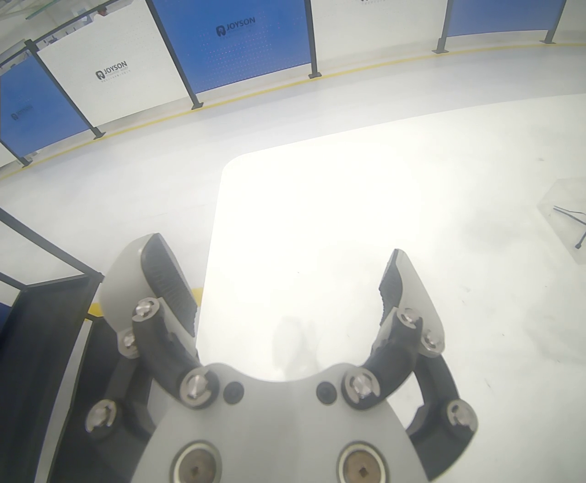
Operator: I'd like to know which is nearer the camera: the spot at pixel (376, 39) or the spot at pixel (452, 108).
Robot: The spot at pixel (452, 108), by the look of it.
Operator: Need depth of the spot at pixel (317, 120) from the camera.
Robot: Depth: 6.1 ft.
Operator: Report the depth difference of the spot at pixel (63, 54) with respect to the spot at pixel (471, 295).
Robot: by 5.7 ft
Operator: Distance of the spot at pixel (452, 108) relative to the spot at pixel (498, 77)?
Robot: It comes to 2.7 ft.
